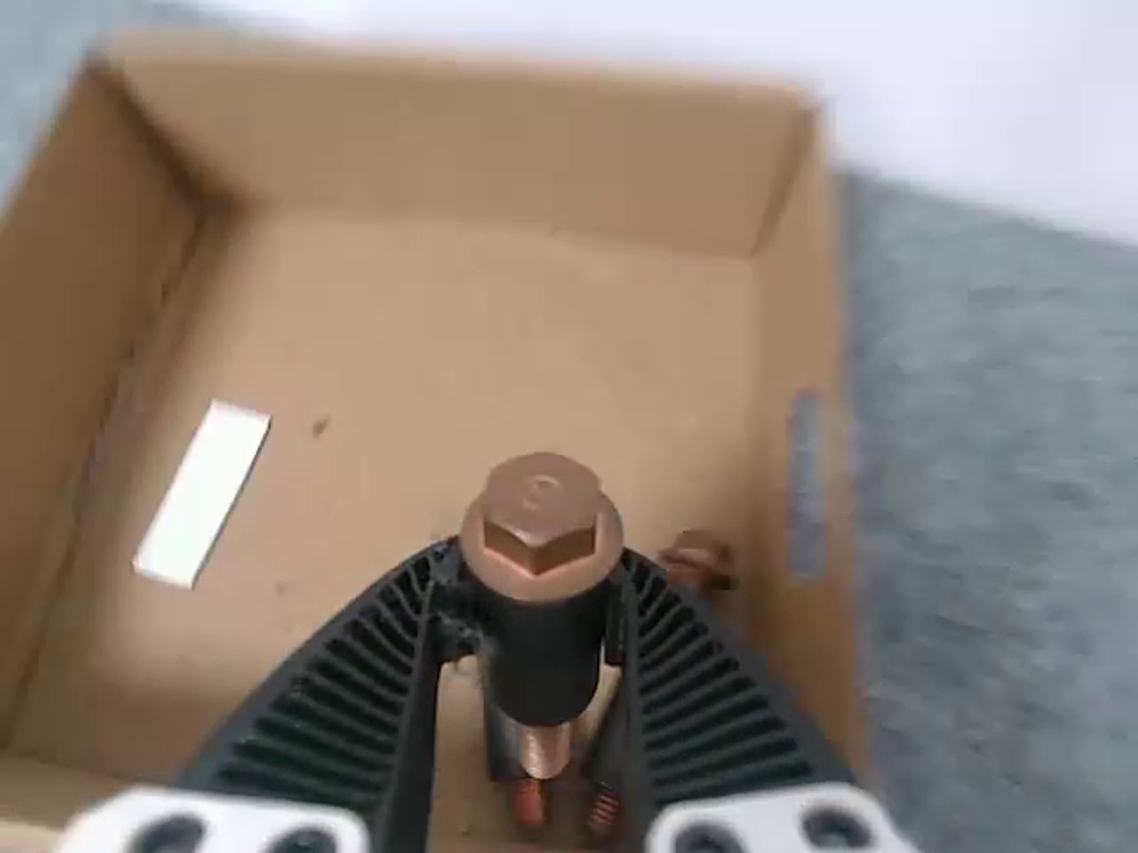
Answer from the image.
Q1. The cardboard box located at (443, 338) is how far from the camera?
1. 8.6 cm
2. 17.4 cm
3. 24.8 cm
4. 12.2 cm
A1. 3

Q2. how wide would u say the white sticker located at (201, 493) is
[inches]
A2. 0.8 in.

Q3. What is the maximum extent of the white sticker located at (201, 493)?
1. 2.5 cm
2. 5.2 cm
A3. 2

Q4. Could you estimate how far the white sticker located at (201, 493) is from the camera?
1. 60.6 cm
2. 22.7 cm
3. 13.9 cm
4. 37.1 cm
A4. 2

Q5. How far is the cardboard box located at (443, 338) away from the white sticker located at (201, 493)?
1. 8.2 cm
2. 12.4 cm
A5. 1

